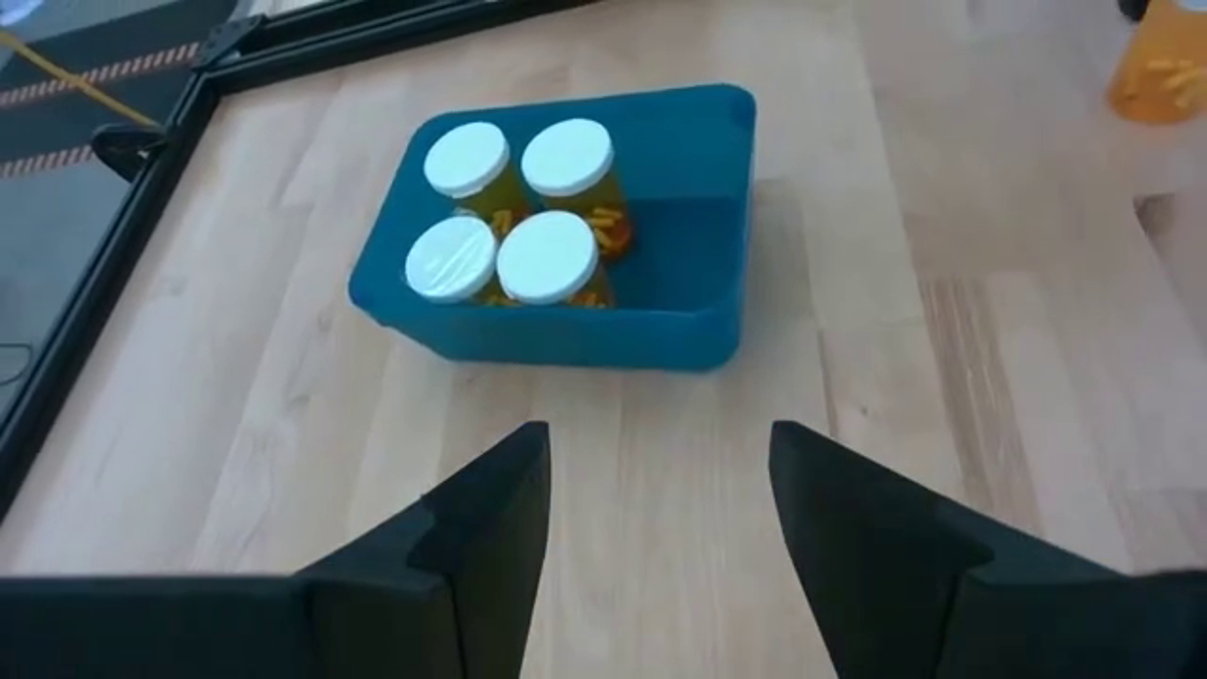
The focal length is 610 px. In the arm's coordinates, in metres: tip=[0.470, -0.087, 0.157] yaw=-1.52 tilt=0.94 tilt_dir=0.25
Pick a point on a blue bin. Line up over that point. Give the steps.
Blue bin: pixel (566, 331)
Where the gripper would land: (738, 602)
Offset right in the picture ≈ -0.057 m
Offset up in the picture ≈ 0.103 m
Picture right, in the arm's axes = (cos(yaw), sin(yaw)) = (cos(-1.52), sin(-1.52)) = (0.051, -0.999)
Picture up, in the arm's axes = (-sin(yaw), cos(yaw)) = (0.999, 0.051)
Move = offset right · picture right + offset up · picture up = -0.057 · (0.051, -0.999) + 0.103 · (0.999, 0.051) = (0.100, 0.062) m
Target = tip + move = (0.470, -0.087) + (0.100, 0.062) = (0.570, -0.025) m
Distance to move = √(0.100² + 0.062²) = 0.118 m
Lined up before moving (within 0.02 m)? 0.118 ≥ 0.02, so no
